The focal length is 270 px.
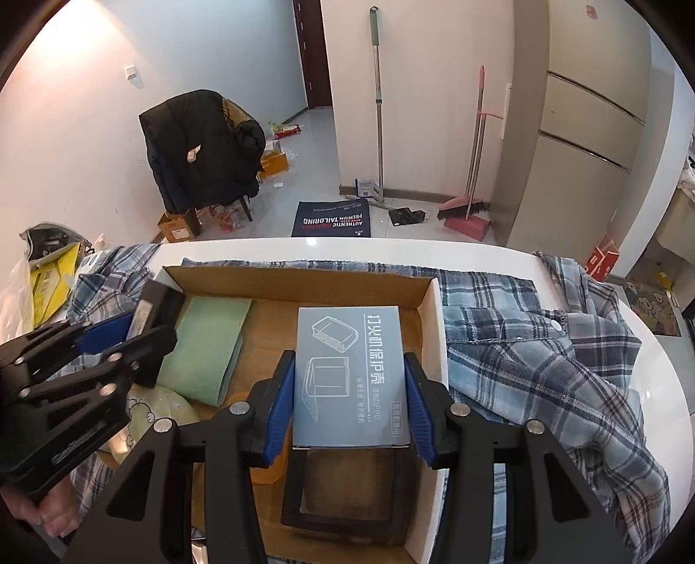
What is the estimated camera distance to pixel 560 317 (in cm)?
17.7

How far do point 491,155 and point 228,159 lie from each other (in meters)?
1.36

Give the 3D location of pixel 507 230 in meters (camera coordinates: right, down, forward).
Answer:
(0.757, -0.280, 1.070)

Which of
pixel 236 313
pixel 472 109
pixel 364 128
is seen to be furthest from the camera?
pixel 364 128

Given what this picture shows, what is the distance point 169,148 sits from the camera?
3.142 feet

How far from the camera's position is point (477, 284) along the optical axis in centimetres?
22.2

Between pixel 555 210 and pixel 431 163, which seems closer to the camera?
pixel 555 210

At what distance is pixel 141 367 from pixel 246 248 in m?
0.20

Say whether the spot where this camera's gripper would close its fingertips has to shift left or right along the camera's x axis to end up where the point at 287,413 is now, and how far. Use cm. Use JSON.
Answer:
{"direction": "left", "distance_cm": 2.3}

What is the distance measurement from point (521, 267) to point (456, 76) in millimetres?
1259

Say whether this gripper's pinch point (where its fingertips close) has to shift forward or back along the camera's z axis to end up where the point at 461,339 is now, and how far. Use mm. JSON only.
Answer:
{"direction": "forward", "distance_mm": 57}

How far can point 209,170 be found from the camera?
107.6 centimetres

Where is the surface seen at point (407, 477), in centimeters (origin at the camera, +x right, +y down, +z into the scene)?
(3.6, 11.1, 12.6)

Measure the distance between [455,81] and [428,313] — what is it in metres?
1.36

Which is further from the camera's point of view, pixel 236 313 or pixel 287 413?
pixel 236 313

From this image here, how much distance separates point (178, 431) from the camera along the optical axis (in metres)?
0.06

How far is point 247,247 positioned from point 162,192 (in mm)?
1335

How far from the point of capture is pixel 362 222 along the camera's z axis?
143.4cm

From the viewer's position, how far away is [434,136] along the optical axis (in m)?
1.19

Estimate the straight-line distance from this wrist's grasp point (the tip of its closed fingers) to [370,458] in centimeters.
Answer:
7.1

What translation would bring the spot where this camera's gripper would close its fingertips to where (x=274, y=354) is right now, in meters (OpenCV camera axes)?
(-0.055, 0.012, 0.062)

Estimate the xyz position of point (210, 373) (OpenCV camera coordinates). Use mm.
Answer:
(-102, 63, 176)

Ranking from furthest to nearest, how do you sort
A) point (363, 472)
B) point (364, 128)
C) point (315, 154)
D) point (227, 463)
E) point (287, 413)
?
1. point (315, 154)
2. point (364, 128)
3. point (363, 472)
4. point (287, 413)
5. point (227, 463)

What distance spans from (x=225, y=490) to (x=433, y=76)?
1.48 metres

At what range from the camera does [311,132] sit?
8.604 feet

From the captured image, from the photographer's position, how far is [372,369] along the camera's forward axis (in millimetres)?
104

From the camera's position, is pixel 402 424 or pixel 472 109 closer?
pixel 402 424
